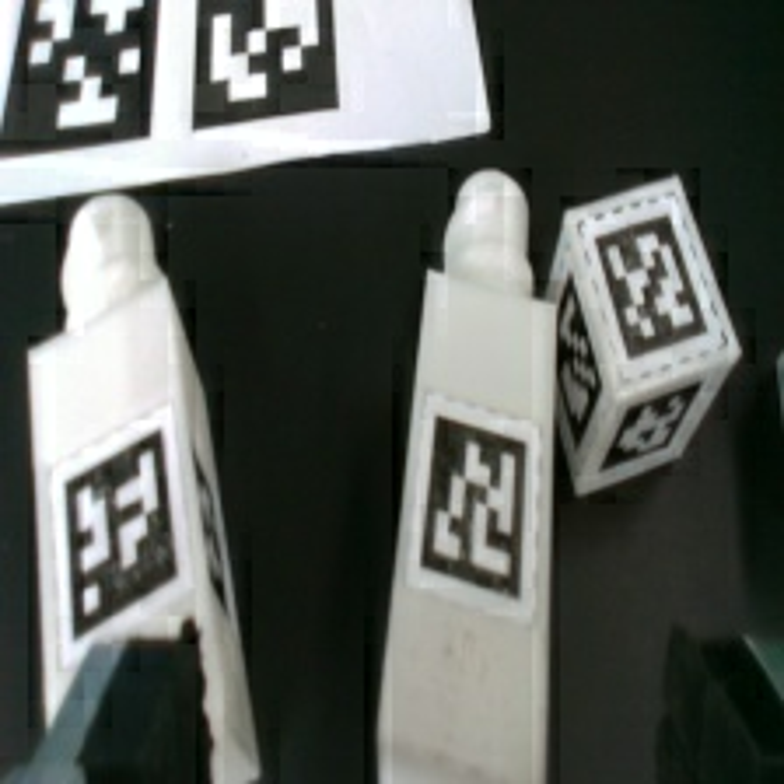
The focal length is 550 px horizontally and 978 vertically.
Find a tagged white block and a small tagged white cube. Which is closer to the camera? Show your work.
Tagged white block: pixel (463, 698), depth ≈ 10.2 cm
Small tagged white cube: pixel (645, 337), depth ≈ 12.6 cm
Comparison: 10.2 < 12.6
Closer to the camera: tagged white block
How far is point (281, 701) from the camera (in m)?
0.130
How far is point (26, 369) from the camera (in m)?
0.154
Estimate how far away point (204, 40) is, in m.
0.192
